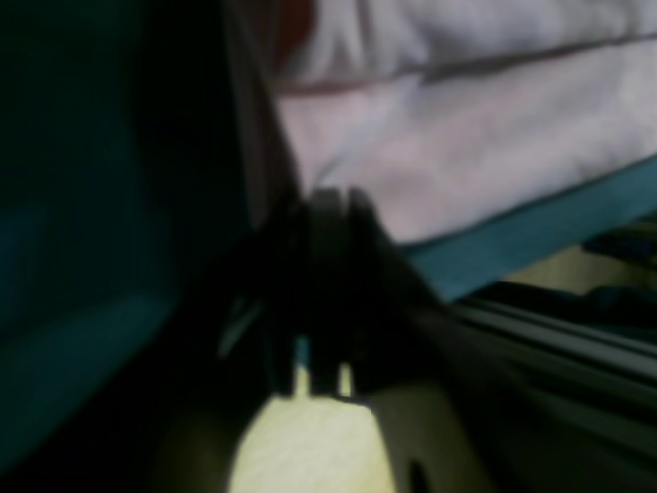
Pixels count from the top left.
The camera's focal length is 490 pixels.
Question: please estimate depth for pixel (x=50, y=318)
Answer: 100 mm from the camera.

Question: What is the depth value of pixel (x=532, y=227)?
Answer: About 214 mm.

Question: Is pixel (x=133, y=255) nearer the camera than pixel (x=621, y=416) is?
Answer: yes

Question: For this image, determine the depth of pixel (x=152, y=296).
Answer: Approximately 112 mm.

Question: For this image, determine the depth of pixel (x=112, y=78).
Answer: 101 mm, roughly.

Question: What distance is pixel (x=44, y=350) from the camera at?
Answer: About 100 mm from the camera.

Question: What is the true 3D distance from pixel (x=112, y=78) to pixel (x=50, y=318)?
Answer: Close to 51 mm.

Question: Pixel (x=133, y=255) to pixel (x=532, y=227), how far?
Answer: approx 170 mm

